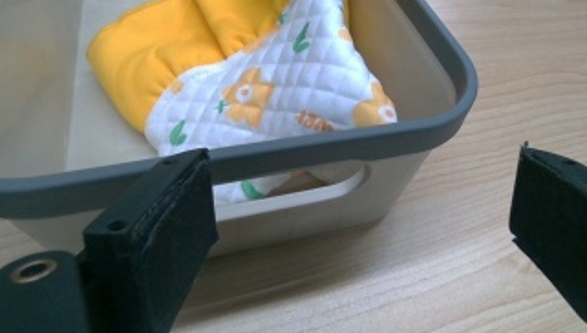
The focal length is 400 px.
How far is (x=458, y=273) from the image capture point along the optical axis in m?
0.20

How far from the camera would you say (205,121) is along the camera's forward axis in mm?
196

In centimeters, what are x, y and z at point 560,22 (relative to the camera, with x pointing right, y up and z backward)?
(25.8, 13.8, -35.7)

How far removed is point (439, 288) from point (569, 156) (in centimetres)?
14.5

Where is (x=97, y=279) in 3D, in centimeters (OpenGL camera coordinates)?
(-3.1, -1.8, -6.7)

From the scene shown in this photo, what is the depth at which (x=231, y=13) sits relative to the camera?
22.3 centimetres

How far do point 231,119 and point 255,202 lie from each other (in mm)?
52

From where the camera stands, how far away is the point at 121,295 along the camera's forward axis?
6.8cm

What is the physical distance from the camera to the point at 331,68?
0.16m

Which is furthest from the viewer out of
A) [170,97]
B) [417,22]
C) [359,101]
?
[170,97]

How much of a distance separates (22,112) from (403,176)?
16.8 cm

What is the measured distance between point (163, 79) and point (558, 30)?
0.35m

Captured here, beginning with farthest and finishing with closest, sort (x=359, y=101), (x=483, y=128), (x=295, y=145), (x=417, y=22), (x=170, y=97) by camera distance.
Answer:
1. (x=483, y=128)
2. (x=170, y=97)
3. (x=417, y=22)
4. (x=359, y=101)
5. (x=295, y=145)

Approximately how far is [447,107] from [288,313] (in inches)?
4.59

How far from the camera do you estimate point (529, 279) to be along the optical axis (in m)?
0.20

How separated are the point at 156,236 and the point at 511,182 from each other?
0.756ft

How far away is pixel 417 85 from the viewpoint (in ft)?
0.63

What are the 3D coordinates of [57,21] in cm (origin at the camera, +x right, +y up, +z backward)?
(-14.2, 8.8, -24.5)

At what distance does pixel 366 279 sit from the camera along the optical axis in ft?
0.64

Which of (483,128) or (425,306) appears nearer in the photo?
(425,306)

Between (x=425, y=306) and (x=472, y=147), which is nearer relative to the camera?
(x=425, y=306)

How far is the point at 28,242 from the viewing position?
0.20 meters

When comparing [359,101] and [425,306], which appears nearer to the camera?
[359,101]
